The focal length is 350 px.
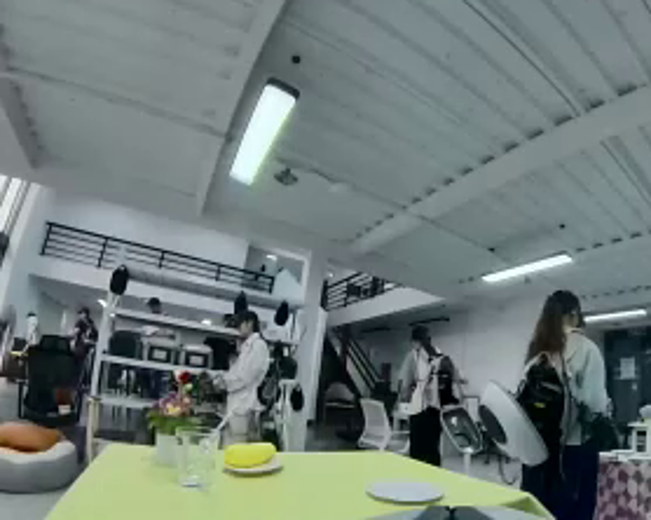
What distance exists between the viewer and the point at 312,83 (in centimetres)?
251.0

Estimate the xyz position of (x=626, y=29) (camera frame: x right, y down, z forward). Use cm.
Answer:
(149.9, -141.9, 138.7)

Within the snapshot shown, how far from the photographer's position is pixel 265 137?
2525 mm

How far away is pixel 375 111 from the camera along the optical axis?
2634 millimetres

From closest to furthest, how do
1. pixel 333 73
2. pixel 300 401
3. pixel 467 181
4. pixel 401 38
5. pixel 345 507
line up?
pixel 345 507 < pixel 401 38 < pixel 333 73 < pixel 467 181 < pixel 300 401

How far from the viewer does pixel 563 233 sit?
11.358 ft

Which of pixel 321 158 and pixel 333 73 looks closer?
pixel 333 73

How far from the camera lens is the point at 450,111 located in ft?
7.99

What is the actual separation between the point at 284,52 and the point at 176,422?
2.29 m

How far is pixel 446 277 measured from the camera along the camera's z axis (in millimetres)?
5199

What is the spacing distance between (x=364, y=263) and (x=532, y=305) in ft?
8.24

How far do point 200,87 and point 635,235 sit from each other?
14.786 feet

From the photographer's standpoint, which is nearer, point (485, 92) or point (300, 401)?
point (485, 92)

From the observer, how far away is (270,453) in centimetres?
81.4

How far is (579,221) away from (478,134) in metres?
1.72

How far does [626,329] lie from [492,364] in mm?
2346

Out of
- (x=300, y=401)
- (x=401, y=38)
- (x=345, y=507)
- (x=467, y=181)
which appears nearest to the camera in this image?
(x=345, y=507)

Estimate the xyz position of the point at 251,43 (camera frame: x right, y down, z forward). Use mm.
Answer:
(-469, -1219, 2011)

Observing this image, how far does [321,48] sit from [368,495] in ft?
7.92

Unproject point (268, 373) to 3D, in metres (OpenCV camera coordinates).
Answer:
(-0.477, 0.868, 2.775)

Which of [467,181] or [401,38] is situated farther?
[467,181]

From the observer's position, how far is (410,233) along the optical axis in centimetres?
429.3

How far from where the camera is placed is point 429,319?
568.7 cm
